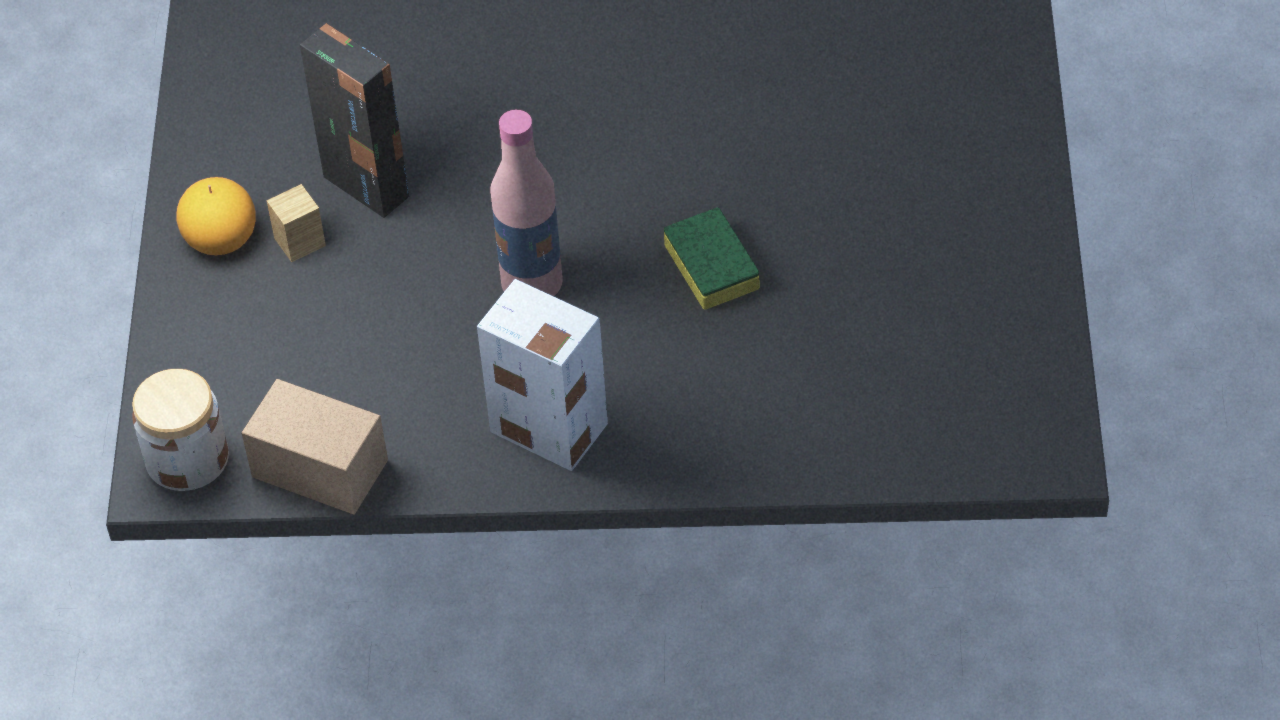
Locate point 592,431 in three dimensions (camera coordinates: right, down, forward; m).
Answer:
(-0.044, 0.066, 2.883)

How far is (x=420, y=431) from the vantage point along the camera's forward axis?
2.913 m

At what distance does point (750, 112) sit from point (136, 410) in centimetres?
71.9

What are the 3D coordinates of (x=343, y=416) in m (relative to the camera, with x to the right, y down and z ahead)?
(-0.271, 0.052, 2.838)

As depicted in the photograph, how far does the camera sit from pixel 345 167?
10.039 feet

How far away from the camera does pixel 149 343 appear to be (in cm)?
299.0

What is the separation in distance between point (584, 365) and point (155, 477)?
0.419 metres

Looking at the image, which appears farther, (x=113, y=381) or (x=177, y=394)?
(x=113, y=381)

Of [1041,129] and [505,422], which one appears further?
[1041,129]

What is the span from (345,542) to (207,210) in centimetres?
73.5

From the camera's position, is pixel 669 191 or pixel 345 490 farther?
pixel 669 191

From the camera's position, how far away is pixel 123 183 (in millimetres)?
3992

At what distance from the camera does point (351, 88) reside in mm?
2940

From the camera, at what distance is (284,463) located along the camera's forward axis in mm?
2841

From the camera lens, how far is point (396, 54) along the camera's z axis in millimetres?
3209

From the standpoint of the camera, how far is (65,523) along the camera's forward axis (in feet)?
12.042

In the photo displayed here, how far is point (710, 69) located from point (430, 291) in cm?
39.6
